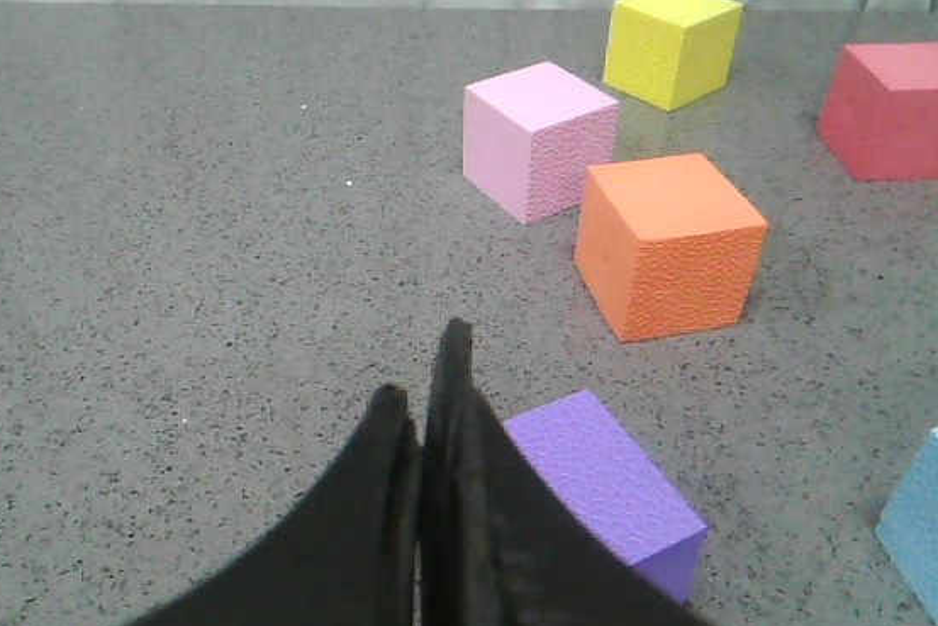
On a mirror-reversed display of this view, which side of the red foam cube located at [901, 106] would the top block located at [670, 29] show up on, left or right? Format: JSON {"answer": "right"}
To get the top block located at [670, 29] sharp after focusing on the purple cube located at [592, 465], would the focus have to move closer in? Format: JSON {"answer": "no"}
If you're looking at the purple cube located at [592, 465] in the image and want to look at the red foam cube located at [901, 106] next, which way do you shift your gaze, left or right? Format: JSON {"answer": "right"}
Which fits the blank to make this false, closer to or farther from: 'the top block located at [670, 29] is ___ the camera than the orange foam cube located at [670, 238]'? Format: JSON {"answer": "closer to"}
